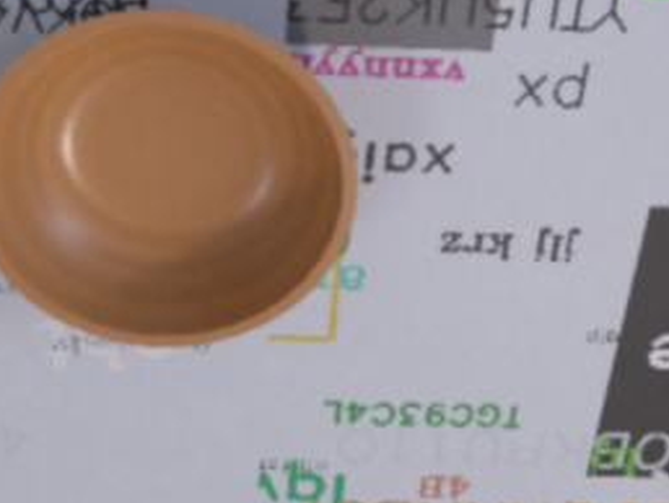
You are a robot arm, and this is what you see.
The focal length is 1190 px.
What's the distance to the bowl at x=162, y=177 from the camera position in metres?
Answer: 0.256 meters.
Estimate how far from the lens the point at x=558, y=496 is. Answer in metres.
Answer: 0.324 meters.
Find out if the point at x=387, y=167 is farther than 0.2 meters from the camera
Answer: Yes.
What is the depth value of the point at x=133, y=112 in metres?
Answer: 0.247 meters.
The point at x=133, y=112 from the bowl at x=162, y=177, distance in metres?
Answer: 0.017 meters.
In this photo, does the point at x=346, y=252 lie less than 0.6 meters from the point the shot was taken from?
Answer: Yes.
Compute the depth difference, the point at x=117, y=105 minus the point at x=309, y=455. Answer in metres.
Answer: -0.064 meters.
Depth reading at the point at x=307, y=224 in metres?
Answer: 0.253 meters.
